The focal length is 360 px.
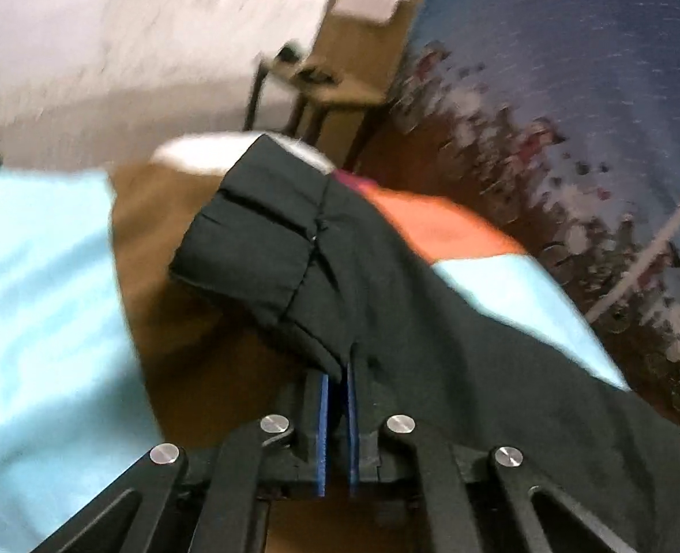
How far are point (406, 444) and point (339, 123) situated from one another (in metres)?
1.093

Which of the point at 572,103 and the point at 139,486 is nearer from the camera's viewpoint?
the point at 139,486

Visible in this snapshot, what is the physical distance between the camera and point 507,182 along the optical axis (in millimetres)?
741

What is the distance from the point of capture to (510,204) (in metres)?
0.755

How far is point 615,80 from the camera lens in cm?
46.3

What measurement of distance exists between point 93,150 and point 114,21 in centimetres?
66.5

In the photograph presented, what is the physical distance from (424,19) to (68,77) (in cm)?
151.9

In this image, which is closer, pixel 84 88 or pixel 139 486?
pixel 139 486

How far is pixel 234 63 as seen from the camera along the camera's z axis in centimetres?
155.1

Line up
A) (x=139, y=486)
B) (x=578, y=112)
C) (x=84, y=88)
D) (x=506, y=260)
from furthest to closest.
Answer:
(x=84, y=88) > (x=578, y=112) > (x=506, y=260) > (x=139, y=486)

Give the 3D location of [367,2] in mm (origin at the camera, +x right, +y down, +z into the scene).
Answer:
(91, -861, 880)

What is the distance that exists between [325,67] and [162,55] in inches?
40.39

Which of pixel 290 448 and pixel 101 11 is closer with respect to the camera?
pixel 290 448

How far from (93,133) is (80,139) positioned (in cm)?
6.9

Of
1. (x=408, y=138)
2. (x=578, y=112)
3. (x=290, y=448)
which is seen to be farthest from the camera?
(x=408, y=138)

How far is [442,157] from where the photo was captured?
858 mm

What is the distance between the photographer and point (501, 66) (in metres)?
0.638

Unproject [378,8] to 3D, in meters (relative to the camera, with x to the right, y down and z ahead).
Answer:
(0.124, -0.828, 0.876)

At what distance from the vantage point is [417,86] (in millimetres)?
834

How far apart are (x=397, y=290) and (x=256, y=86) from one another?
1.070m

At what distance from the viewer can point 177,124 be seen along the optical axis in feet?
4.071

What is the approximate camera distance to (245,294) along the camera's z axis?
0.111m

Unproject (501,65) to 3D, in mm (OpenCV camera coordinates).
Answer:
(366, -469, 638)
